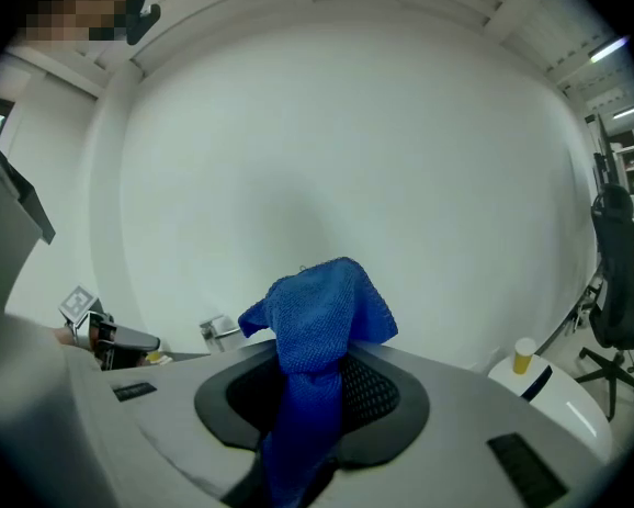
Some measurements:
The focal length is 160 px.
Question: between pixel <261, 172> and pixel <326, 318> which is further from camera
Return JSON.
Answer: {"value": "pixel <261, 172>"}

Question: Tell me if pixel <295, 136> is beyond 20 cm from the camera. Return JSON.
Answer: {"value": true}

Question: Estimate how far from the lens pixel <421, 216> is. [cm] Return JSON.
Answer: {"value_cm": 53.6}

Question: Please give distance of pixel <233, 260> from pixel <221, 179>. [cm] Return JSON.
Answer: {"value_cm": 30.4}

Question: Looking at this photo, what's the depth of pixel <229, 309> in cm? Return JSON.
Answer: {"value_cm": 59.8}

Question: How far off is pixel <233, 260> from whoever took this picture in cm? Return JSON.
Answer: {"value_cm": 57.1}

